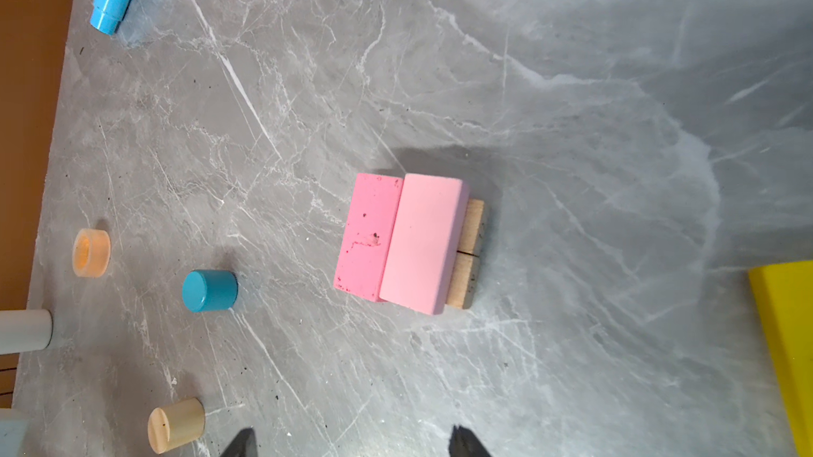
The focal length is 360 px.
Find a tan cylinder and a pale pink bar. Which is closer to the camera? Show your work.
Tan cylinder: pixel (174, 421), depth: about 26.8 cm
Pale pink bar: pixel (431, 205), depth: about 17.0 cm
Depths: 17.0 < 26.8
Closer: pale pink bar
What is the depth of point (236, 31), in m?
0.317
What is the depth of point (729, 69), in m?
0.140
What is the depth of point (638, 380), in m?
0.145
